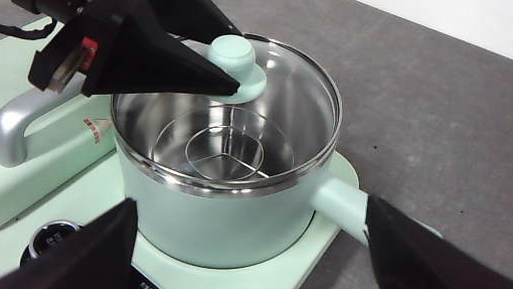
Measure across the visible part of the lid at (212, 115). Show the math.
True span ≈ 15.1 cm
Edge pixels: (113, 117), (340, 113)
Apparent span = √((340 - 113)² + (117 - 113)²) = 227 px
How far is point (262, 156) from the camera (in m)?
0.351
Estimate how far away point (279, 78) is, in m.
0.357
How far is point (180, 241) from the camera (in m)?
0.299
